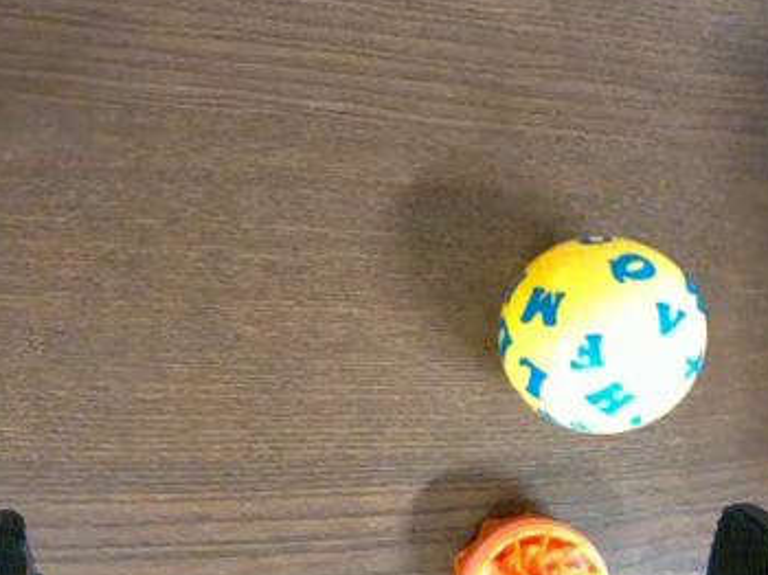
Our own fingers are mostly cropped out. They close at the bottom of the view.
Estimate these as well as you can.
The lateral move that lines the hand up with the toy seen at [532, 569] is 51 mm to the right.
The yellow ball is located 136 mm from the end effector's fingertips.
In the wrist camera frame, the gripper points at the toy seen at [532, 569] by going down.
